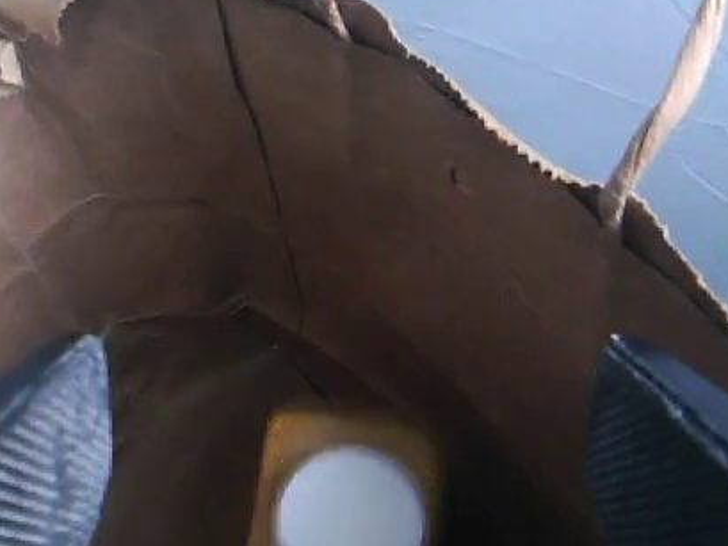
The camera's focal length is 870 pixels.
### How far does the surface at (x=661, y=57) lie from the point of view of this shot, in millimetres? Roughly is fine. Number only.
643

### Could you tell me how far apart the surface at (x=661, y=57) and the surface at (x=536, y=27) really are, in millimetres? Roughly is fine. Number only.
93

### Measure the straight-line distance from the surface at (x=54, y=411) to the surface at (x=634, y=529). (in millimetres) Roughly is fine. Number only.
69

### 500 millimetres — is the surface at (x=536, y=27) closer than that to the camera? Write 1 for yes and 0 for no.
0

